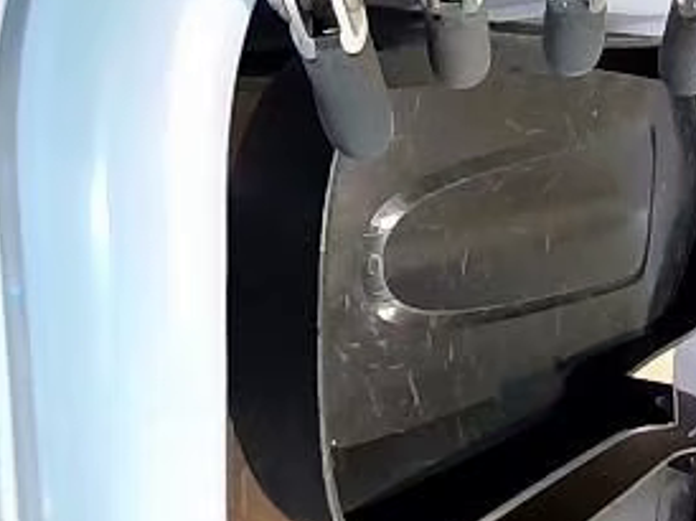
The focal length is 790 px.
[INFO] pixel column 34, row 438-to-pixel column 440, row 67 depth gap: 2.0 in
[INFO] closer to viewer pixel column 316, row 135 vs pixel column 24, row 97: pixel column 24, row 97
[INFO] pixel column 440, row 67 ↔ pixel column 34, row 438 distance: 4.0 in
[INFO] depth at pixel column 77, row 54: 4.1 in
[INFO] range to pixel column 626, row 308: 12.6 in
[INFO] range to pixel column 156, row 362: 4.4 in
